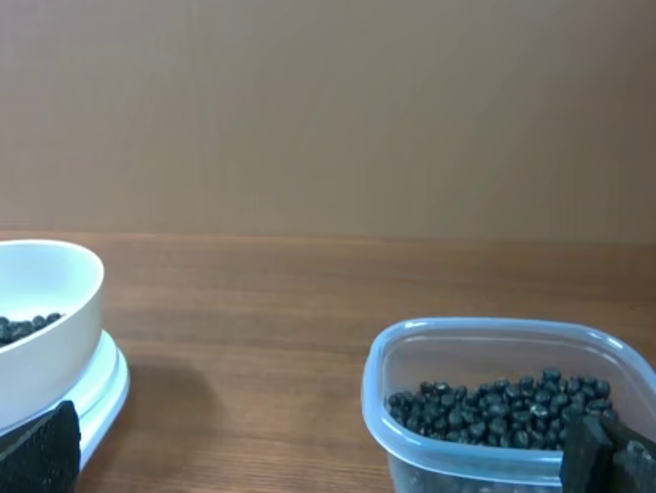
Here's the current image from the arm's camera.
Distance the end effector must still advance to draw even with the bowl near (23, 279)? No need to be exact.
roughly 27 cm
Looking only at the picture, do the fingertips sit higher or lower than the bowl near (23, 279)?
lower
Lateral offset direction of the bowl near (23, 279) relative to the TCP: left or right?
left
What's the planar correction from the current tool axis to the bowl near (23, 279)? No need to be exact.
left 24 cm / down 11 cm
